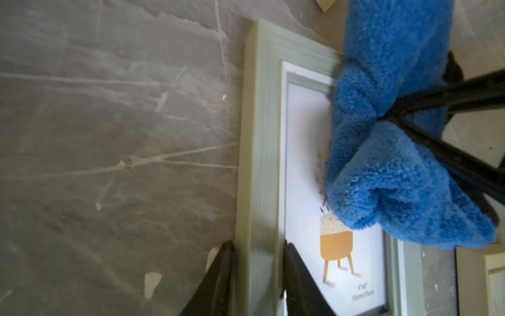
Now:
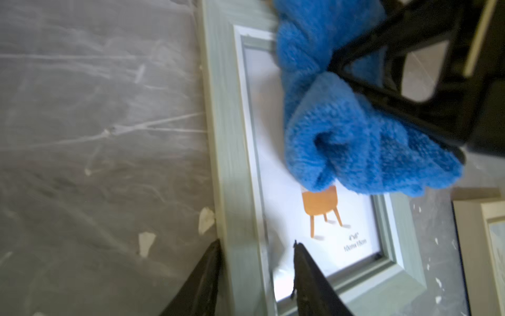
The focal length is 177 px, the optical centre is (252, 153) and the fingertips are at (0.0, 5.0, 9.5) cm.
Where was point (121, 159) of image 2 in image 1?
[134, 194]
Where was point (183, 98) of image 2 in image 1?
[202, 130]
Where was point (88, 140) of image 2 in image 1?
[102, 172]
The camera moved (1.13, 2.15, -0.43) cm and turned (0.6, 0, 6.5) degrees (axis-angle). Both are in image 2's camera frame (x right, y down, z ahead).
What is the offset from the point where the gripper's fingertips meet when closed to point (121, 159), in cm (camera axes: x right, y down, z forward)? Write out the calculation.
In image 1: (134, 194)
Lens distortion: small
Corrected for the turn = (134, 194) rotated by (-0.6, 0, -6.5) degrees = (139, 209)
Parallax in y = 209 - 159 = 50 px
Pixels from centre = 209 - 153 = 56 px
Depth = (focal length * move down - pixels from centre * move ahead) / parallax = (177 * 2.15 - 56 * (-0.43)) / 50 = (380.55 - (-24.08)) / 50 = 404.63 / 50 = 8.1 cm
Right of the camera = (x - centre x) * depth / focal length = (121 - 252) * 8.1 / 177 = -6.0 cm
Down from the camera = (y - centre y) * depth / focal length = (159 - 153) * 8.1 / 177 = 0.3 cm
From the fingertips = (right, down, depth) - fingertips = (-6.0, 0.3, 8.1) - (0.0, 5.0, 9.5) = (-6.0, -4.7, -1.4) cm
Between the fingers? no
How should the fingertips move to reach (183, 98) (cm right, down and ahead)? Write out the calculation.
In image 1: (202, 130)
Lens distortion: small
Corrected for the turn = (202, 130) rotated by (-0.6, 0, -6.5) degrees = (200, 138)
Parallax in y = 138 - 98 = 40 px
Pixels from centre = 138 - 153 = -15 px
Depth = (focal length * move down - pixels from centre * move ahead) / parallax = (177 * 2.15 - (-15) * (-0.43)) / 40 = (380.55 - 6.45) / 40 = 374.1 / 40 = 9.4 cm
Right of the camera ~ -3.7 cm
Down from the camera ~ -2.7 cm
From the fingertips = (right, down, depth) - fingertips = (-3.7, -2.7, 9.4) - (0.0, 5.0, 9.5) = (-3.7, -7.7, -0.1) cm
Between the fingers? no
